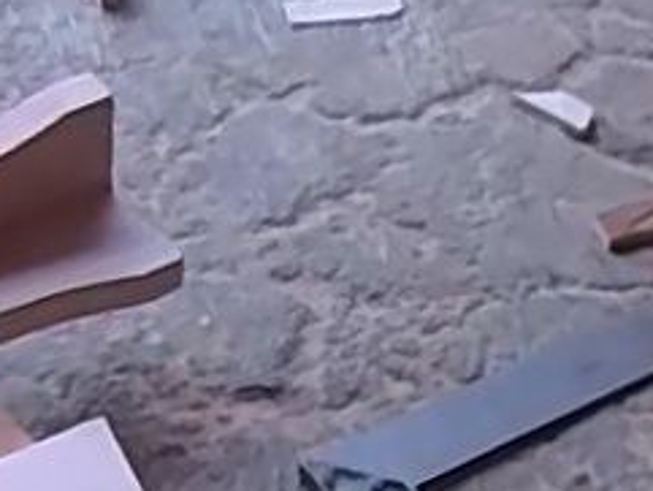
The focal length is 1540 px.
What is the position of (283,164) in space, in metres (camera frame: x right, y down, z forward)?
(-0.027, -0.050, 0.945)

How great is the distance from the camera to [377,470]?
780 mm

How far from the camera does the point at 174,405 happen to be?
31.54 inches

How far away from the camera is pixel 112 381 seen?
0.810 m

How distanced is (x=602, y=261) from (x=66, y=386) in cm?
32.0

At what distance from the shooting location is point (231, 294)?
0.866 metres

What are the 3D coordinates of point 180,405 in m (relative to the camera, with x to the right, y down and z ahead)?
(-0.077, 0.084, 0.801)

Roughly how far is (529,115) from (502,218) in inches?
3.82

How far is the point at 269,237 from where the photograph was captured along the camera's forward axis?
898mm

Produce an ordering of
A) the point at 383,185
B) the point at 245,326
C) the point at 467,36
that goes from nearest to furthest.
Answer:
the point at 245,326 < the point at 383,185 < the point at 467,36

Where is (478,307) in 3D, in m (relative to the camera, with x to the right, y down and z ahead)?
(0.085, 0.035, 0.876)

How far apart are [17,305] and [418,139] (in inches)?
13.25

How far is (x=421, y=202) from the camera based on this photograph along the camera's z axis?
93.2 centimetres

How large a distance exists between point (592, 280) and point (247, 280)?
7.76 inches

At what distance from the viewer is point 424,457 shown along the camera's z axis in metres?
0.793

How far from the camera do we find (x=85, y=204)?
0.781 metres

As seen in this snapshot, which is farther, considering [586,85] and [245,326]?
[586,85]

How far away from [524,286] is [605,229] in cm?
6.7

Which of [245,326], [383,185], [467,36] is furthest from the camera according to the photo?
[467,36]

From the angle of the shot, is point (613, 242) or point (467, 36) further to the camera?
point (467, 36)

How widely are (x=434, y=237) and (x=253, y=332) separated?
0.134 m

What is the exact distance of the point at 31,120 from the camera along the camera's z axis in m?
0.743

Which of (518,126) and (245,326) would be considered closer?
(245,326)
